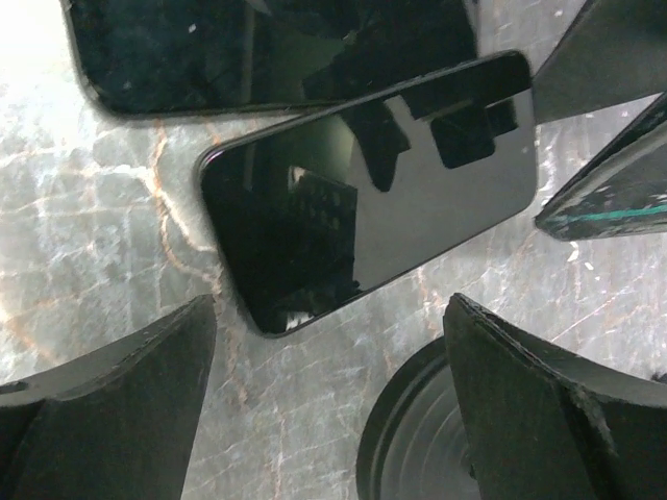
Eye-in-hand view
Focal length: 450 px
Input: How much farther from the viewer is the tilted phone at (368, 193) than the spot at (77, 348)?
Output: Approximately 28 millimetres.
Input: How far from the camera would you say the spot at (22, 168) is?
Output: Roughly 122 millimetres.
Input: Find the distance between the spot at (507, 161) and the camera.
Output: Close to 195 millimetres.
Input: Tell me how far into the scene the spot at (642, 297) sits, measured from the camera.
Output: Somewhere near 295 millimetres.
Input: Depth comparison between the spot at (125, 477) and the spot at (169, 266): which is farther?
Output: It's the spot at (169, 266).
